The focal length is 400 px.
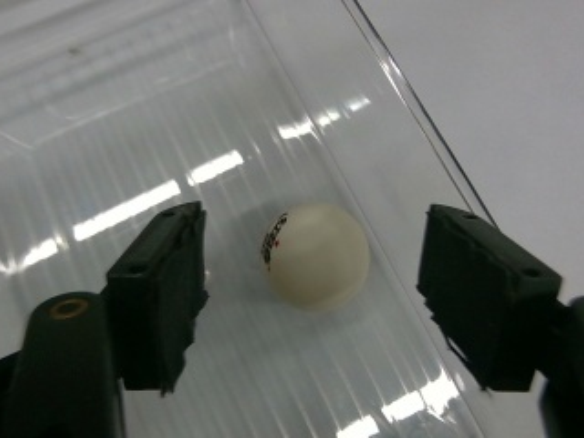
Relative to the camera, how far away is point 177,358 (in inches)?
3.22

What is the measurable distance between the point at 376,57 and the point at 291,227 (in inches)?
3.88

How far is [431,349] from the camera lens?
0.168 meters

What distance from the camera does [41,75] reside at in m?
0.183

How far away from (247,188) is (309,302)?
0.058 m

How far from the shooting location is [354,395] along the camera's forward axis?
16.2cm

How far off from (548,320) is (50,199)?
0.185m

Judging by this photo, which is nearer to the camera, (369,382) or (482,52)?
(369,382)

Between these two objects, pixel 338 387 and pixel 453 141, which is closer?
pixel 338 387

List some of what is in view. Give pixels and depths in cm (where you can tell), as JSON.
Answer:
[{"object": "white plastic ball", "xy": [314, 254], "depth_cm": 15.4}, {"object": "clear plastic tray", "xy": [72, 110]}]

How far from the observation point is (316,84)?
0.189 metres

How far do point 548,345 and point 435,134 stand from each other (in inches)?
5.18

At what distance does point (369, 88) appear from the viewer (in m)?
0.189

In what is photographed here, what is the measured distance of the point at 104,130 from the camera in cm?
17.9

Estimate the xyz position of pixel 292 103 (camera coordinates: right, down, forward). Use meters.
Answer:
(0.000, -0.054, 0.186)

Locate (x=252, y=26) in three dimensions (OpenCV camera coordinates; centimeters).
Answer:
(-1.9, -9.4, 19.3)

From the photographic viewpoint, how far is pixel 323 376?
16.3 centimetres

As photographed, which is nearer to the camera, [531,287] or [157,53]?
[531,287]
